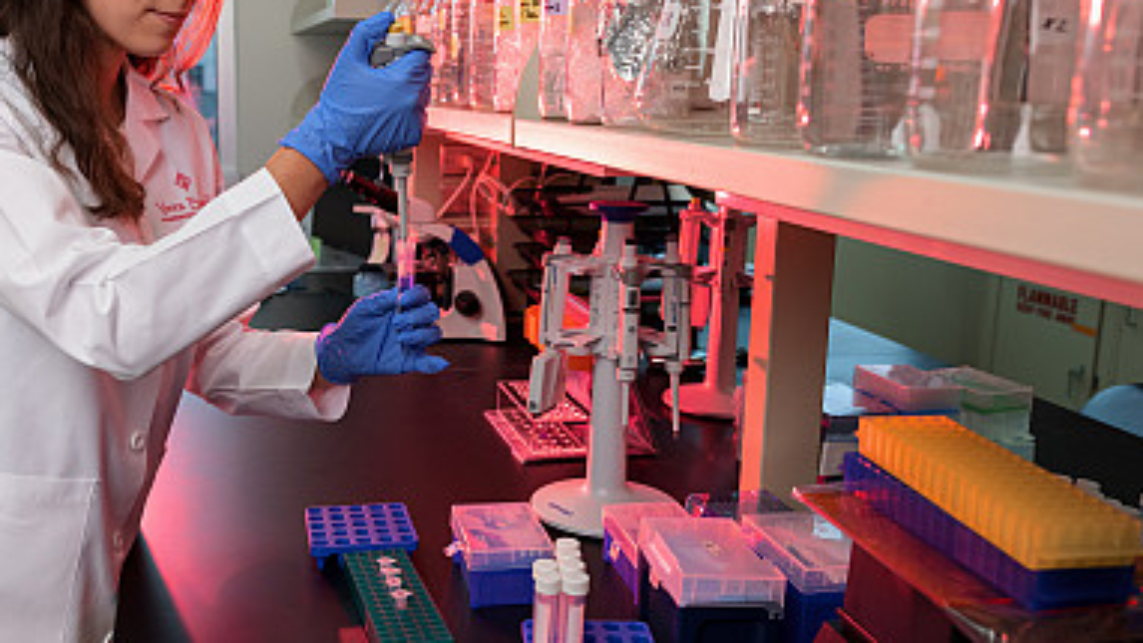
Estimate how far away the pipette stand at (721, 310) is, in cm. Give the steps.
Edge pixels: (721, 203), (702, 418)
Actual size ~ 40.0 cm
Size in pixels = sqrt((721 - 702)**2 + (418 - 203)**2) = 216 px
Focal length ~ 1030 px
Distance = focal length * actual size / size in pixels = 1030 * 40.0 / 216 = 190.7 cm
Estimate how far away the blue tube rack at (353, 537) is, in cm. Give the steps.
Edge pixels: (306, 538), (413, 522)
Actual size ~ 14.0 cm
Size in pixels = sqrt((413 - 306)**2 + (538 - 522)**2) = 108 px
Distance = focal length * actual size / size in pixels = 1030 * 14.0 / 108 = 133.5 cm
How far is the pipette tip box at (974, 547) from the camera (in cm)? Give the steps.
Edge pixels: (843, 472), (1135, 593)
Actual size ~ 21.4 cm
Size in pixels = sqrt((1135 - 843)**2 + (593 - 472)**2) = 316 px
Distance = focal length * actual size / size in pixels = 1030 * 21.4 / 316 = 69.8 cm
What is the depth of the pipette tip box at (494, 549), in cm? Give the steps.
Edge pixels: (500, 502), (500, 607)
Actual size ~ 12.3 cm
Size in pixels = 607 - 502 = 105 px
Distance = focal length * actual size / size in pixels = 1030 * 12.3 / 105 = 120.7 cm
